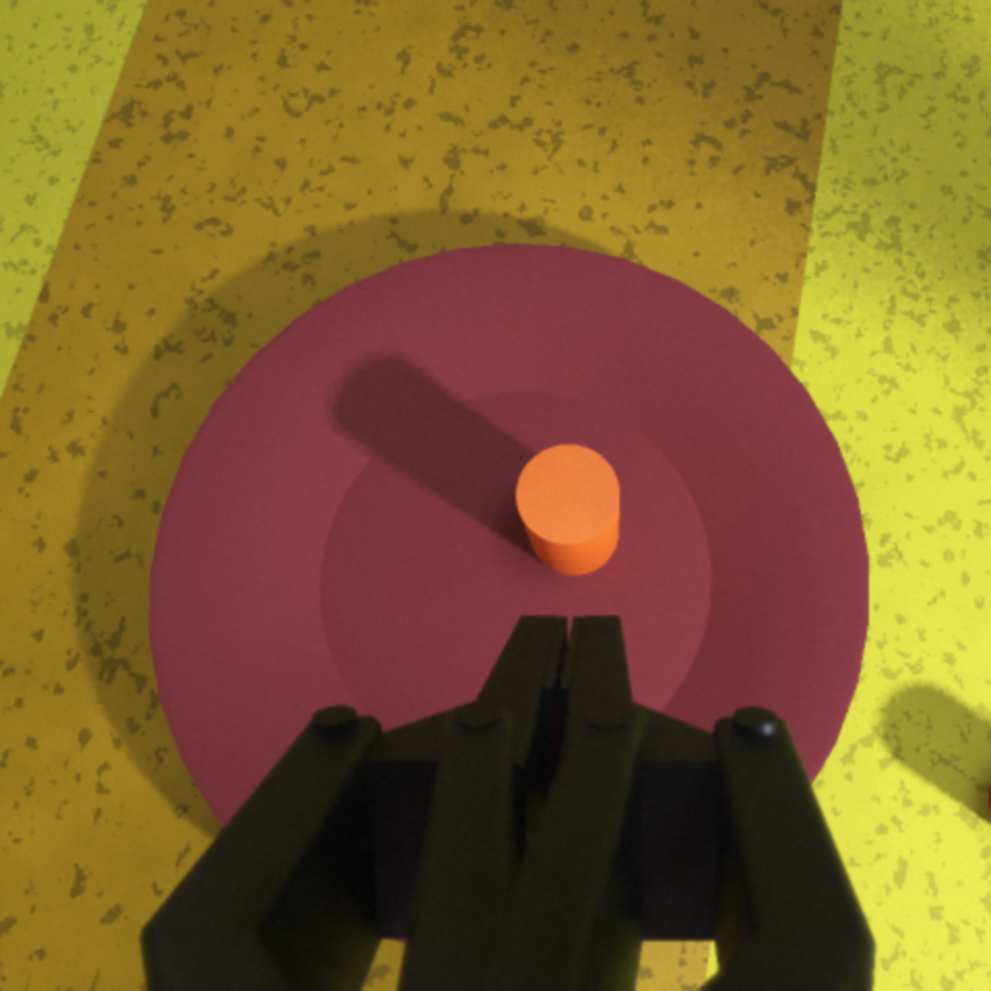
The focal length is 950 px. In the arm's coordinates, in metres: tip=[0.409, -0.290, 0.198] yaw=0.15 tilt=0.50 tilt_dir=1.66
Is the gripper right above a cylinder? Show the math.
Cylinder: pixel (570, 508)
Spot straight below the gripper: (593, 719)
Error right in the picture ≈ -0.006 m
Error up in the picture ≈ 0.056 m
Picture right, in the arm's axes = (cos(yaw), sin(yaw)) = (cos(0.15), sin(0.15)) = (0.989, 0.149)
Picture up, in the arm's axes = (-sin(yaw), cos(yaw)) = (-0.149, 0.989)
Move = error right · picture right + error up · picture up = -0.006 · (0.989, 0.149) + 0.056 · (-0.149, 0.989) = (-0.014, 0.054) m
Goal = tip + move = (0.409, -0.290) + (-0.014, 0.054) = (0.395, -0.236) m
Distance to move = √((-0.014)² + 0.054²) = 0.056 m
Lined up (within 0.02 m)? 0.056 ≥ 0.02, so no
